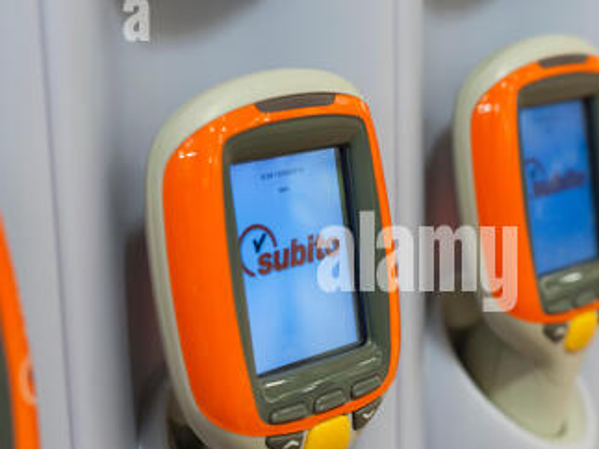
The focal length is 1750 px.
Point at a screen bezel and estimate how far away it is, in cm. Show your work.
Pixel: (371, 301)
Edges: (308, 119), (312, 412)
Span in pixels = √((312 − 308)² + (412 − 119)²) = 293 px
Physical span ≈ 9.5 cm
Distance from the camera = focal length × physical span / span in pixels = 1750 × 9.5 / 293 = 56.7 cm
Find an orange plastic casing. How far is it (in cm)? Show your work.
Pixel: (216, 269)
Edges: (234, 110), (238, 433)
Span in pixels = √((238 − 234)² + (433 − 110)²) = 323 px
Physical span ≈ 9.8 cm
Distance from the camera = focal length × physical span / span in pixels = 1750 × 9.8 / 323 = 53.1 cm
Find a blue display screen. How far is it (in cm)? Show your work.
Pixel: (292, 256)
Edges: (286, 154), (301, 360)
Span in pixels = √((301 − 286)² + (360 − 154)²) = 207 px
Physical span ≈ 6.7 cm
Distance from the camera = focal length × physical span / span in pixels = 1750 × 6.7 / 207 = 56.6 cm
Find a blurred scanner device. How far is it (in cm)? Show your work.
Pixel: (549, 218)
Edges: (538, 433), (546, 36)
Span in pixels = √((546 − 538)² + (433 − 36)²) = 397 px
Physical span ≈ 15.0 cm
Distance from the camera = focal length × physical span / span in pixels = 1750 × 15.0 / 397 = 66.1 cm
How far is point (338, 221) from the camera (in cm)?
58.2
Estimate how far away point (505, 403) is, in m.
0.692
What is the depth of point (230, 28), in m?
0.609
